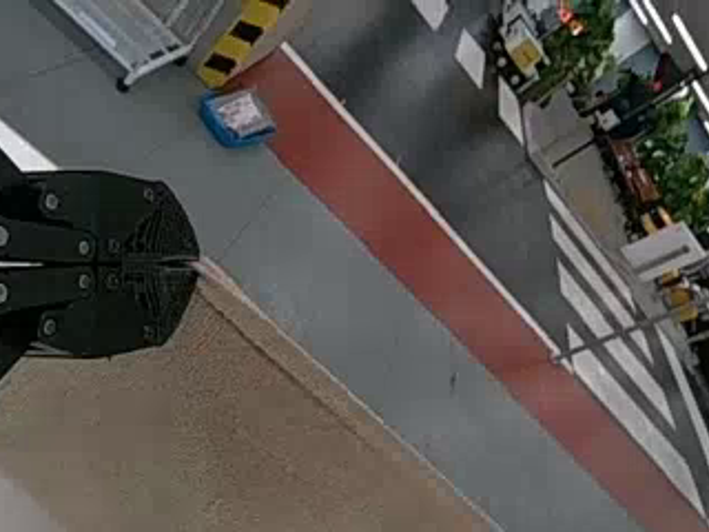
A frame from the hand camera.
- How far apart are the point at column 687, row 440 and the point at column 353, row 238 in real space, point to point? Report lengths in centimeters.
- 480 cm
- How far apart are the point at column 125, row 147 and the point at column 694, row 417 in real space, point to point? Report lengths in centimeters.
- 663 cm
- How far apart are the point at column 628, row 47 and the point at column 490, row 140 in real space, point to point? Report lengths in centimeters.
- 510 cm
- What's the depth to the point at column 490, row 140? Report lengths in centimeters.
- 529 cm
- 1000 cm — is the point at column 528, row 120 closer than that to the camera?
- yes
